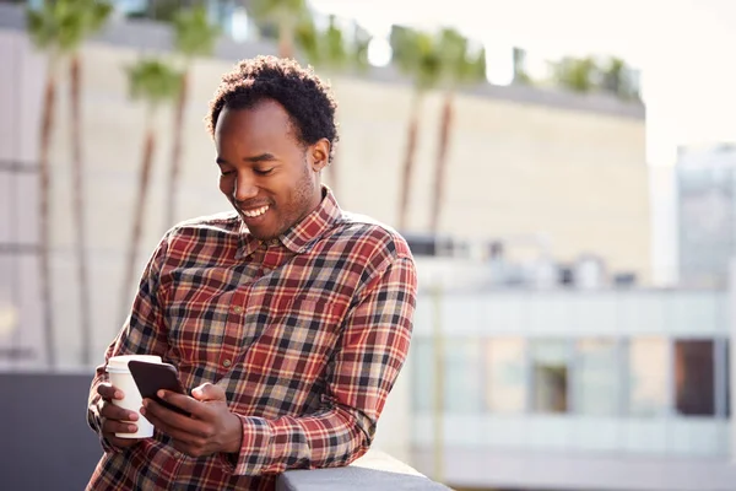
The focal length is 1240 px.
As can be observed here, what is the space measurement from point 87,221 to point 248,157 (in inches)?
1000

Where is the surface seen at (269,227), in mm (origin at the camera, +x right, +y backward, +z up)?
(-181, -2262, 33)

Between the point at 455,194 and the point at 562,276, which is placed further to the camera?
the point at 455,194

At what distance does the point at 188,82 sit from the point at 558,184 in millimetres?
13598

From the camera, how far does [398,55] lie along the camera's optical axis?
32125mm

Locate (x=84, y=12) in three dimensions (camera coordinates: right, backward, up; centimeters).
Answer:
(-588, -2561, 481)

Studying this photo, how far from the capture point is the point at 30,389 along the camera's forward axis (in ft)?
16.9

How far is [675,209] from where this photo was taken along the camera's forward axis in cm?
3828

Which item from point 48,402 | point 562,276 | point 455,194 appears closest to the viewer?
point 48,402

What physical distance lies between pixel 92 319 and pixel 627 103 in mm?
19765

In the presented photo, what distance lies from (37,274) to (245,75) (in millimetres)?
24601

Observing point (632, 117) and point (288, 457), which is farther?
point (632, 117)

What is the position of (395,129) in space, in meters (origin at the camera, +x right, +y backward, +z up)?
(0.72, -32.38, 3.03)

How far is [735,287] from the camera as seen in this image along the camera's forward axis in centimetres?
1927

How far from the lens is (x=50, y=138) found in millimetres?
26078

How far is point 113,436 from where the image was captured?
216cm

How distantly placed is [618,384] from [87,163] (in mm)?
12545

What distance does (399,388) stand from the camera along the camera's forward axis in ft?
69.4

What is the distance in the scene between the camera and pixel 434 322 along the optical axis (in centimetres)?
2173

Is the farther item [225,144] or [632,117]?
[632,117]

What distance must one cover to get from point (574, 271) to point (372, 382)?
2210 centimetres

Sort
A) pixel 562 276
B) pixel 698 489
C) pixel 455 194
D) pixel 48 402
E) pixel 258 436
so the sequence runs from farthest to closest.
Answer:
pixel 455 194, pixel 562 276, pixel 698 489, pixel 48 402, pixel 258 436

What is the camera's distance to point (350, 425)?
2137 mm
